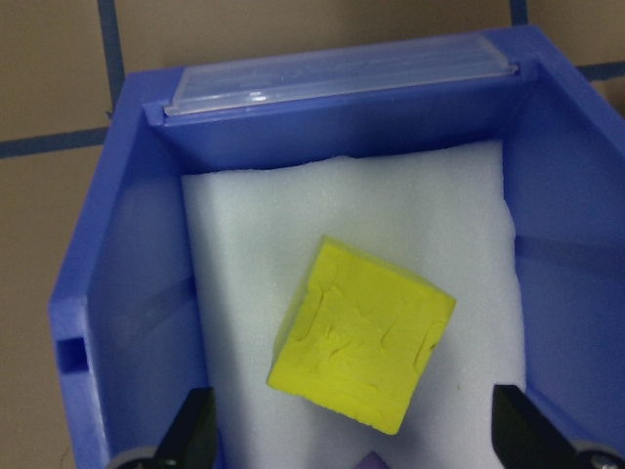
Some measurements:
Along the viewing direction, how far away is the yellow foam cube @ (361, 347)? 182 millimetres
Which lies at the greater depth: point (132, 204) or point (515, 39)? point (515, 39)
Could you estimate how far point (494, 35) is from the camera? 215 millimetres
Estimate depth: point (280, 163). 240 millimetres
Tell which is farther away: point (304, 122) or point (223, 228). point (223, 228)
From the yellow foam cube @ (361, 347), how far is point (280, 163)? 108 millimetres
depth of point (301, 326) 181 millimetres
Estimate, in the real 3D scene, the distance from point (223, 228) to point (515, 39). 169 millimetres
